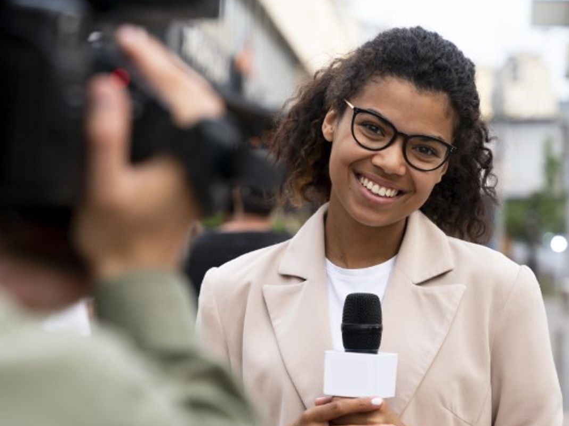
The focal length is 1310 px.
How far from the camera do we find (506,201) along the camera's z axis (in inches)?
2239

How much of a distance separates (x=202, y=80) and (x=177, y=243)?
170 mm

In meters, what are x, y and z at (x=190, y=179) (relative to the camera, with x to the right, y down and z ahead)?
(-0.08, -0.03, 1.18)

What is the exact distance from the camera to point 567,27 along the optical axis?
896 inches

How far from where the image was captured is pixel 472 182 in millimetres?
3537

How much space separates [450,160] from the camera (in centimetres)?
336

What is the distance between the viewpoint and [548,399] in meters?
2.94

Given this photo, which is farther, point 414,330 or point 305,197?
point 305,197

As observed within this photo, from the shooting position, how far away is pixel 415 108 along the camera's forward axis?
10.2 ft

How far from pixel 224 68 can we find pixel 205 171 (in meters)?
0.90

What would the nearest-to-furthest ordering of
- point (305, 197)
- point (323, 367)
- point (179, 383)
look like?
point (179, 383), point (323, 367), point (305, 197)

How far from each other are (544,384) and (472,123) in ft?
2.33

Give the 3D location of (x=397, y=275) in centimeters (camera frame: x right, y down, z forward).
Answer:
(27, 15, 313)

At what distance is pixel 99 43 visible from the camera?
3.92 ft

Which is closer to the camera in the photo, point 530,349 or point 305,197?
point 530,349

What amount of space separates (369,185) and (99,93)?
202 cm

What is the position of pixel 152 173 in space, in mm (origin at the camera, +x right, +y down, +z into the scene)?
(-117, -35, 1155)

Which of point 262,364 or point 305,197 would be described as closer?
point 262,364

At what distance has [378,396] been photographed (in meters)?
2.80

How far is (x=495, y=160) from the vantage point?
3732 mm

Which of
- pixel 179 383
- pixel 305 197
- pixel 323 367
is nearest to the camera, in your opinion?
pixel 179 383

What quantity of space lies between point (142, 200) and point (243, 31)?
107ft

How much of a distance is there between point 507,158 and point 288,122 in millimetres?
33483
